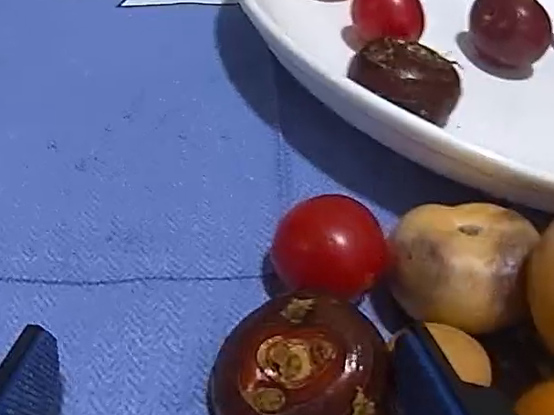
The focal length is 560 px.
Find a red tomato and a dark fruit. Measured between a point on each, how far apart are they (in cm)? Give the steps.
Red tomato: at (330, 243), depth ≈ 13.6 cm
Dark fruit: at (300, 375), depth ≈ 10.9 cm
Gap across the image ≈ 2.7 cm
Depth gap = 13.6 - 10.9 = 2.7 cm
Distance = sqrt(gap across the image^2 + depth gap^2) = sqrt(2.7^2 + 2.7^2) = 3.8 cm
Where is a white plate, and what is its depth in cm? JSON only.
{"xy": [538, 140], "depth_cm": 20.1}
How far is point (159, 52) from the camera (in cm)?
23.6
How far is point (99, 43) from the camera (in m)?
0.239
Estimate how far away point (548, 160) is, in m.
0.193
